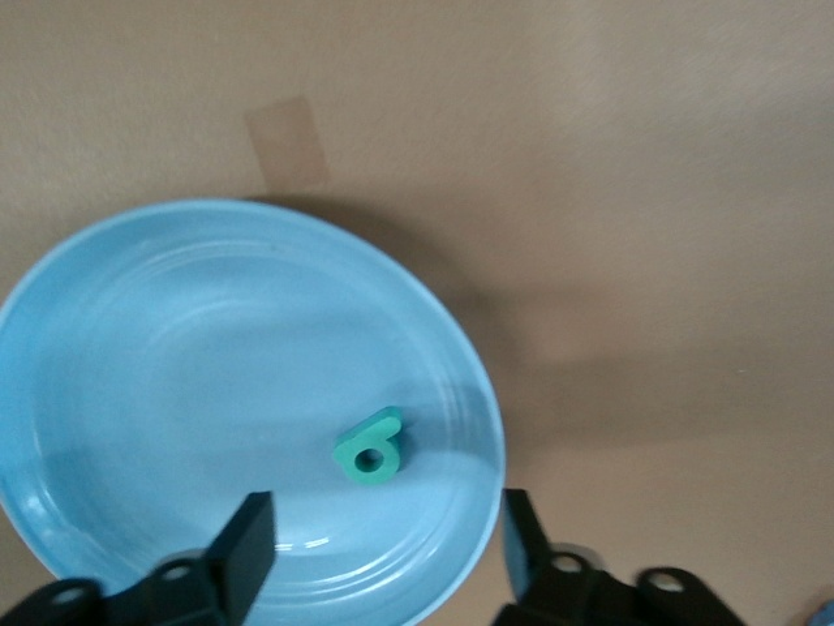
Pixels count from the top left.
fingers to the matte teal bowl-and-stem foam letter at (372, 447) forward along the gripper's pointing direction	0.038 meters
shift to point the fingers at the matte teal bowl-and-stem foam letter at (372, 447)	0.009 meters to the left; 0.008 meters up
